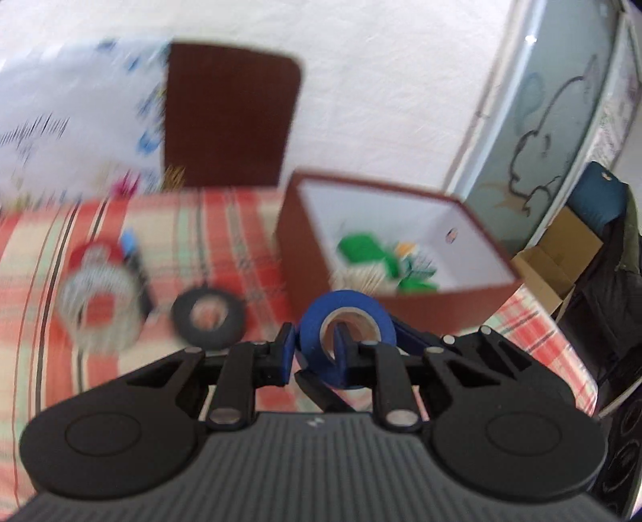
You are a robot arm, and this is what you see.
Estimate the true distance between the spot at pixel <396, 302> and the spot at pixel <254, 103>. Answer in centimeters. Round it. It's about 36 centimeters.
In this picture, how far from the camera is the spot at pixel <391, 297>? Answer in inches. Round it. Roughly 9 inches from the viewpoint.
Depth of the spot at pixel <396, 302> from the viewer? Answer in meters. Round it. The spot at pixel <396, 302> sits about 0.25 meters away.
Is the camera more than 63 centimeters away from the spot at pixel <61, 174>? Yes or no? no
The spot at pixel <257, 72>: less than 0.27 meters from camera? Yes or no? no
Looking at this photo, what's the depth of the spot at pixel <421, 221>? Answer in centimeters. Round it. Maybe 46 centimeters.
